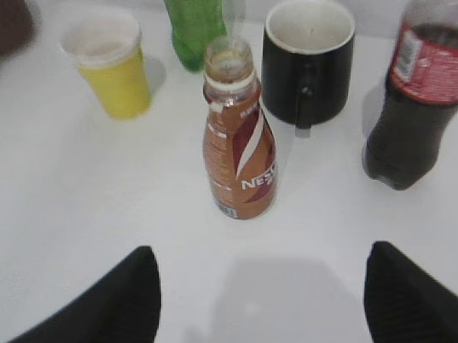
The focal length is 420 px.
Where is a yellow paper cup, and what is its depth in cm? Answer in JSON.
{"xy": [101, 44], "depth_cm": 40.7}
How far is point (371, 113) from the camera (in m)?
0.413
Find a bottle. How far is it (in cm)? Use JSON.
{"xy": [238, 141], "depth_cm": 27.6}
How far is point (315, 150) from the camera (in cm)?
38.9
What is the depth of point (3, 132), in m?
0.411
